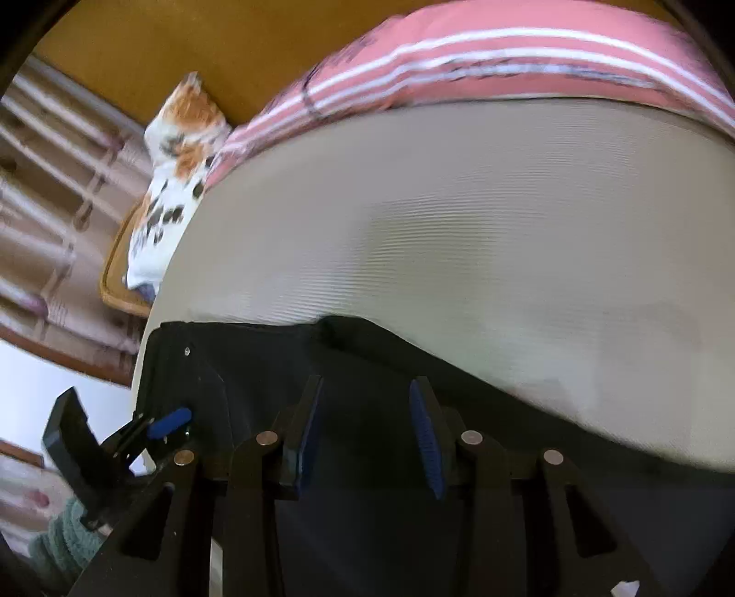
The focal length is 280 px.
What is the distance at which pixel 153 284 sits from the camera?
2.081 feet

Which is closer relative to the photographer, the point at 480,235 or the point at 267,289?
the point at 480,235

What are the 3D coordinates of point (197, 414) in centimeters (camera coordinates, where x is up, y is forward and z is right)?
(-9.8, 22.1, -16.0)

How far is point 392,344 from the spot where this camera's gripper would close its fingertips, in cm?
4.2

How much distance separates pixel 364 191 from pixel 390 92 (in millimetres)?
141

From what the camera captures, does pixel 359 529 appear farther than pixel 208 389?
No

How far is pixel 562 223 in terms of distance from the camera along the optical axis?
0.459 feet

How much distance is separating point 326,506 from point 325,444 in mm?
39

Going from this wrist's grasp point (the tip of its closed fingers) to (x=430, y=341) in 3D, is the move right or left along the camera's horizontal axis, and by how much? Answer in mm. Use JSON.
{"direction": "right", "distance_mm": 37}

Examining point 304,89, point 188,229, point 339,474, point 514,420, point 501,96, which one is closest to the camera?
point 514,420

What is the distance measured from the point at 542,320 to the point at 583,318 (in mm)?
25

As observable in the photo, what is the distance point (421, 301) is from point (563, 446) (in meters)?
0.119

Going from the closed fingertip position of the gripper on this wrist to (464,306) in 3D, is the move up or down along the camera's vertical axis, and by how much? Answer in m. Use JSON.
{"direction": "up", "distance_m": 0.040}

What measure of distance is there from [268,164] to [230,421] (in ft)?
1.208

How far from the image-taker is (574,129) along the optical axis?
14.8 cm

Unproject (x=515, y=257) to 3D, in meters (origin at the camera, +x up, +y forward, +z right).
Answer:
(0.033, 0.151, 0.090)

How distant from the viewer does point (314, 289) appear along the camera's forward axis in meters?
0.227

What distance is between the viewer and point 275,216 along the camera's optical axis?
305 millimetres

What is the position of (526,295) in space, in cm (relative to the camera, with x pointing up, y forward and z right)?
(0.9, 14.1, 9.1)

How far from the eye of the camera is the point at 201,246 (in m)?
0.420

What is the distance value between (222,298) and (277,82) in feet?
1.629

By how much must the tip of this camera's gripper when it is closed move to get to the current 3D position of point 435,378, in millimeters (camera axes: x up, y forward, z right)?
(1, 15, 36)

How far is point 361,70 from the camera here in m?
0.229

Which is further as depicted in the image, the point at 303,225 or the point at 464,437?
the point at 303,225

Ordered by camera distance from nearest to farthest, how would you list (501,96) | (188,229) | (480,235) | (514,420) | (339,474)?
(514,420), (339,474), (480,235), (501,96), (188,229)

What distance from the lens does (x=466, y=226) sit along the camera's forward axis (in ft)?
0.574

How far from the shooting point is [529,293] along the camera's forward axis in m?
0.140
